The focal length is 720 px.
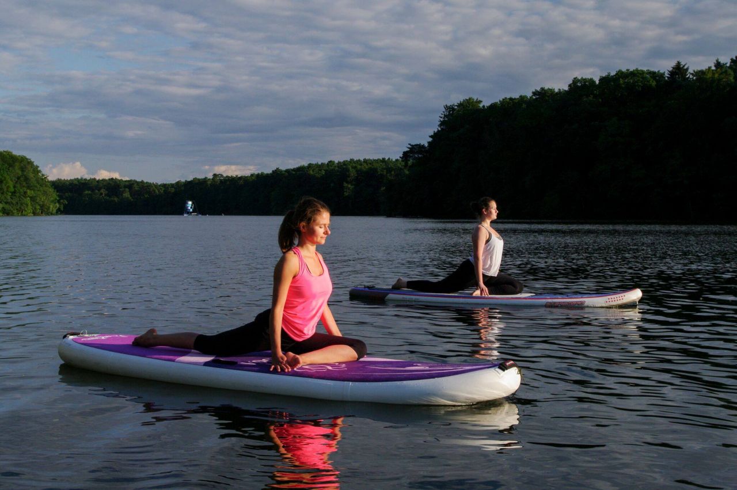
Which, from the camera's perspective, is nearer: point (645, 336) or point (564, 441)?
point (564, 441)

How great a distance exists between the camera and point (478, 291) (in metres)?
13.0

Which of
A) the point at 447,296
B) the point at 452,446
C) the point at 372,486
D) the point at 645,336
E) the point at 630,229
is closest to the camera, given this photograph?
the point at 372,486

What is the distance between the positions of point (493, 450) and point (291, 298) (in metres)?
2.28

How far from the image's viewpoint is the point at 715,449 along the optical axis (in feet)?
17.1

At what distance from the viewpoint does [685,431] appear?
5633 mm

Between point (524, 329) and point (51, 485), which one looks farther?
point (524, 329)

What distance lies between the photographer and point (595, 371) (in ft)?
25.5

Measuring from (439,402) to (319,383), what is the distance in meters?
1.08

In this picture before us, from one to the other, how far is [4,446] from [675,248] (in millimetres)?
28102

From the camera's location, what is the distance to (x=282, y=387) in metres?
6.54

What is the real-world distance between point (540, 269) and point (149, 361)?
15.7m

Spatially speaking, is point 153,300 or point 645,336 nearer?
point 645,336

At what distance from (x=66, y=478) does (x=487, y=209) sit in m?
8.39

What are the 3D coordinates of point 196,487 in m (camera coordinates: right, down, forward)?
(-1.09, 1.54, 4.55)

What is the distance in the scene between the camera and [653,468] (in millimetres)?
4855

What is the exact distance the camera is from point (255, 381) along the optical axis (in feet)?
21.7

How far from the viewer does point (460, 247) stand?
32.2 meters

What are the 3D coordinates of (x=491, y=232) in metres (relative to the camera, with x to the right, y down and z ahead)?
(2.17, -0.21, 12.66)

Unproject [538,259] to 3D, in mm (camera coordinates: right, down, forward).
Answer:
(5902, 499, 24875)

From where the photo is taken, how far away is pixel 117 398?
6742 mm

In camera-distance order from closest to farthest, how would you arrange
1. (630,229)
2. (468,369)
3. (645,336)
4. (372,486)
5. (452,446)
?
1. (372,486)
2. (452,446)
3. (468,369)
4. (645,336)
5. (630,229)

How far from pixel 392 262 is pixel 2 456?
64.1ft
